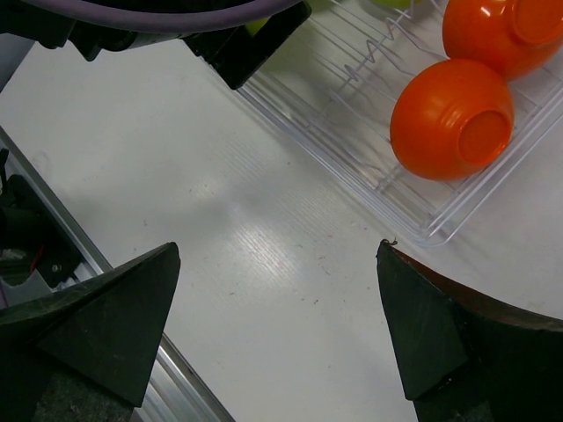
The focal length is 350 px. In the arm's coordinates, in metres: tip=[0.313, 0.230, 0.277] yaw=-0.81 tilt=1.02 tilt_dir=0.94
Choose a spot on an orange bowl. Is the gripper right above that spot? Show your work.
Orange bowl: pixel (452, 120)
Spot straight below the gripper: (353, 251)
Error right in the image ≈ 0.096 m
Error up in the image ≈ 0.104 m
Image right, in the arm's axes = (cos(yaw), sin(yaw)) = (cos(-0.81), sin(-0.81)) = (0.689, -0.724)
Image up, in the arm's axes = (-sin(yaw), cos(yaw)) = (0.724, 0.689)
Move = error right × image right + error up × image up = 0.096 × (0.689, -0.724) + 0.104 × (0.724, 0.689) = (0.141, 0.002) m
New position = tip + move = (0.313, 0.230) + (0.141, 0.002) = (0.454, 0.232) m
Distance to move = √(0.141² + 0.002²) = 0.141 m
Lined up (within 0.02 m)? 0.141 ≥ 0.02, so no
